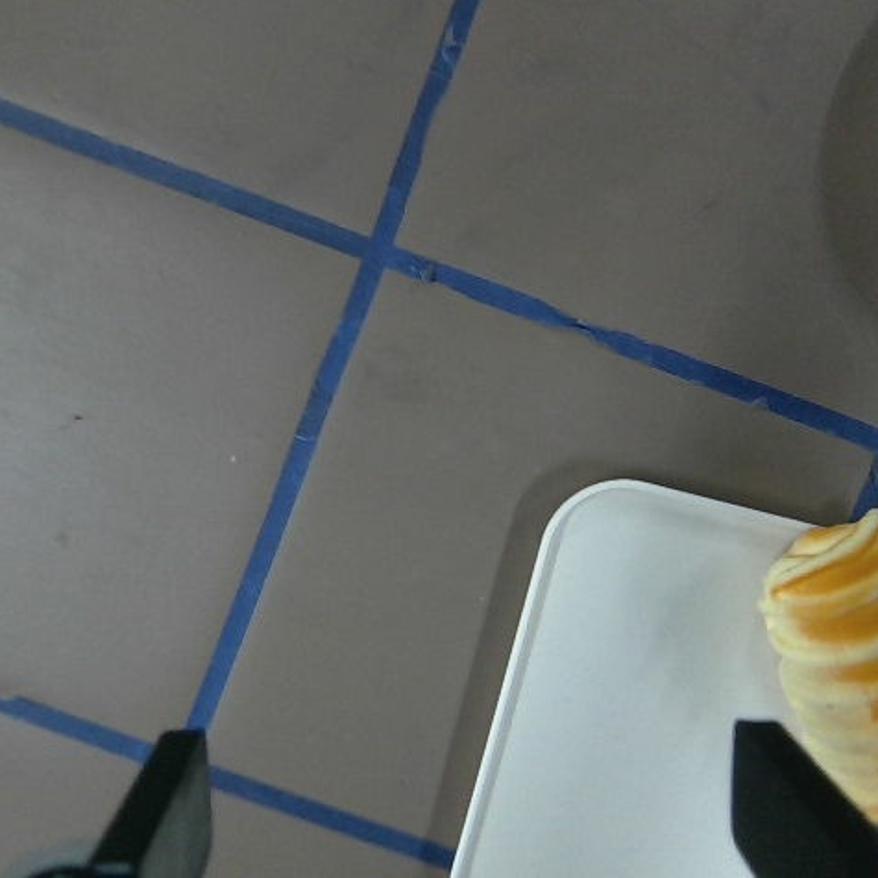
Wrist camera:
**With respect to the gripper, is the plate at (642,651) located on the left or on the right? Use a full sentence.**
To bring the tool in line with the plate at (642,651), nudge it right.

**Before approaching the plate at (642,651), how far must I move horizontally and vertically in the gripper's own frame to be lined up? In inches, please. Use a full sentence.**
To center the plate at (642,651) on the tool axis, the gripper moves 3.6 inches to the right and 2.4 inches down.

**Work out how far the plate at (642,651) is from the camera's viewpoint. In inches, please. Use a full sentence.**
The distance between the lens and the plate at (642,651) is 14.7 inches.

